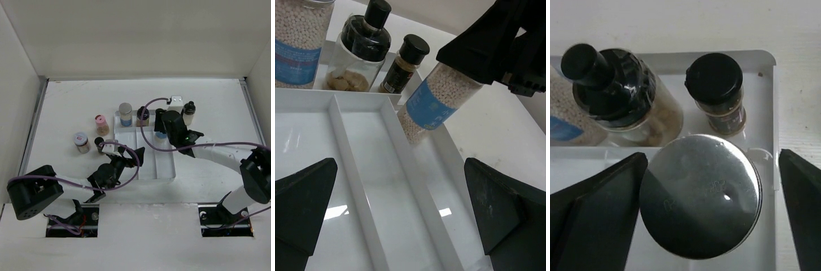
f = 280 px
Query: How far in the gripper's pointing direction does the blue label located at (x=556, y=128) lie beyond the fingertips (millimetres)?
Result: 68 millimetres
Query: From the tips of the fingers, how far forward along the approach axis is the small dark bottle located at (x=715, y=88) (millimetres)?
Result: 61 millimetres
